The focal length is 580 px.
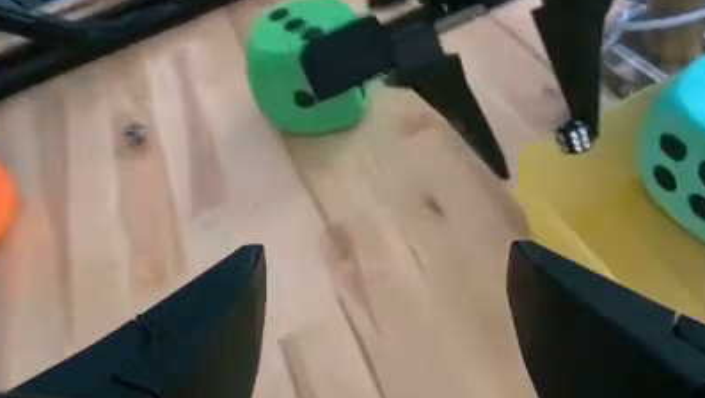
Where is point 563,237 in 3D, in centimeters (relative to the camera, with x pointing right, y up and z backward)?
(10.9, -1.9, -30.0)

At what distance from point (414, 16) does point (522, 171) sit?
111 millimetres

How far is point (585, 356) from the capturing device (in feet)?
0.265

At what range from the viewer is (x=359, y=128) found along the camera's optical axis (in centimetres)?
45.8

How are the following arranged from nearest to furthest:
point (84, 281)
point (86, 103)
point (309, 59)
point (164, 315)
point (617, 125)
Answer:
point (164, 315), point (309, 59), point (617, 125), point (84, 281), point (86, 103)

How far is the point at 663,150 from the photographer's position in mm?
320

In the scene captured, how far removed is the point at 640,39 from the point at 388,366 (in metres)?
0.286

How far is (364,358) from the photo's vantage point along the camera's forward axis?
338 millimetres

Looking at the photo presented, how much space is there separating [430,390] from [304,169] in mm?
195

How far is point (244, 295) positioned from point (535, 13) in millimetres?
267

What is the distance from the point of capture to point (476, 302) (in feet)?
1.127

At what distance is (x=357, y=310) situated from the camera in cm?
35.7

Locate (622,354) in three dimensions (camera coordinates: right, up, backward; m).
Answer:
(0.033, -0.019, -0.072)

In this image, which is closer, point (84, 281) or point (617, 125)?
point (617, 125)

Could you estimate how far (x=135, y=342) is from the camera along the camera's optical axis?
69mm

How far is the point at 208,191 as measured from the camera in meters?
0.452

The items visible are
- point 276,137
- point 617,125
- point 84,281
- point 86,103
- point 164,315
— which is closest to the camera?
point 164,315

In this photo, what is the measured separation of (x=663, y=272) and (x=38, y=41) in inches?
25.13

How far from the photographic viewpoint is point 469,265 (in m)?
0.360

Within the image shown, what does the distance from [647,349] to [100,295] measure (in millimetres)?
406

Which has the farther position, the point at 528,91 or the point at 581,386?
the point at 528,91

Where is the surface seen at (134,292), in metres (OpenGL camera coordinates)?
(-0.153, -0.065, -0.403)

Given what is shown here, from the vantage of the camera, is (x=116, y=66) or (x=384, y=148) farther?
(x=116, y=66)
